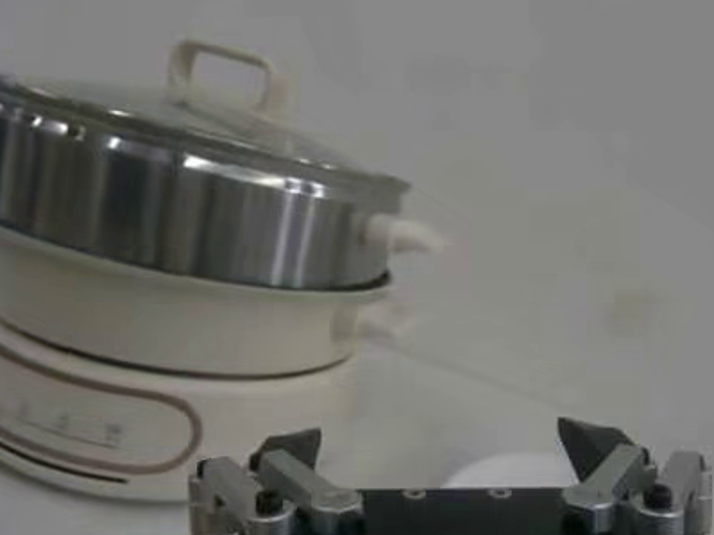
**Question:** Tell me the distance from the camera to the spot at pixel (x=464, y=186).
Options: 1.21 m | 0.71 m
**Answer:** 0.71 m

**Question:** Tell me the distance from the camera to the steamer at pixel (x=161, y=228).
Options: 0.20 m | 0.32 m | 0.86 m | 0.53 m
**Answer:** 0.32 m

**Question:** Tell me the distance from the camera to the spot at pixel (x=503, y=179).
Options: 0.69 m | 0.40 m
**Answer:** 0.69 m

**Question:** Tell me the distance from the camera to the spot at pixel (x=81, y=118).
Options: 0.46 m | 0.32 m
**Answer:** 0.32 m

